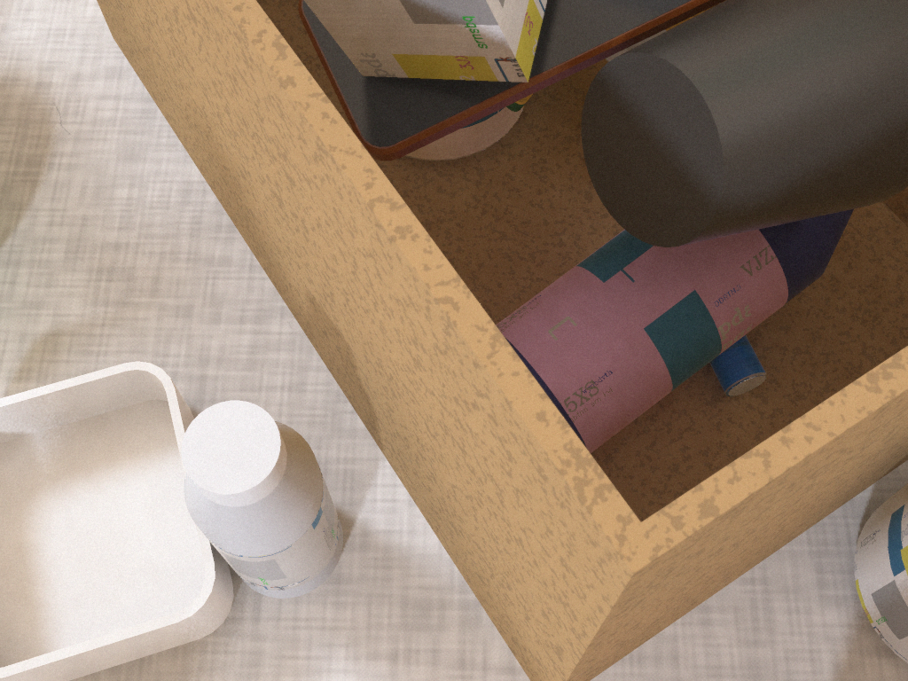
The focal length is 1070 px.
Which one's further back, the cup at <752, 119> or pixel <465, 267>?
Pixel <465, 267>.
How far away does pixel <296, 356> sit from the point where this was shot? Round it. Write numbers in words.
Forty-six centimetres.
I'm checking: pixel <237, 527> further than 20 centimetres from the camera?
Yes.
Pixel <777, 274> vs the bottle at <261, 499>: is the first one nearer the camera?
No.
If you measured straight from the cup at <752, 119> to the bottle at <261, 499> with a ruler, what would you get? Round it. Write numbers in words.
Eighteen centimetres.
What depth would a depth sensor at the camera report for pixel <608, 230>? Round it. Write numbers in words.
Forty-eight centimetres.
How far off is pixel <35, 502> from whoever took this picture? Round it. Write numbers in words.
Forty-three centimetres.
